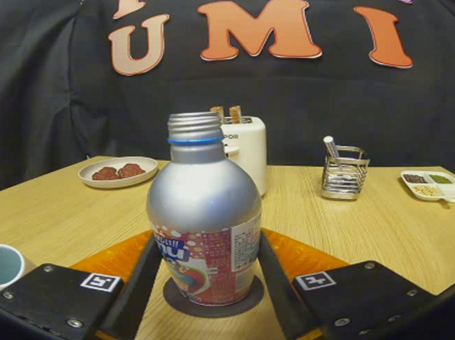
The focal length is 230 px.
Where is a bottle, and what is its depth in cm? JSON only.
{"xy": [204, 199], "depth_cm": 10.0}
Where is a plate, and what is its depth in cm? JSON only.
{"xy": [145, 162], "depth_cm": 61.5}
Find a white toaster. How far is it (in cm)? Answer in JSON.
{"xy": [244, 133], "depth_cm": 37.7}
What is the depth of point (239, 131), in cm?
37.4
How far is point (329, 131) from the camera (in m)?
0.578
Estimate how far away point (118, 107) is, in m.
0.852
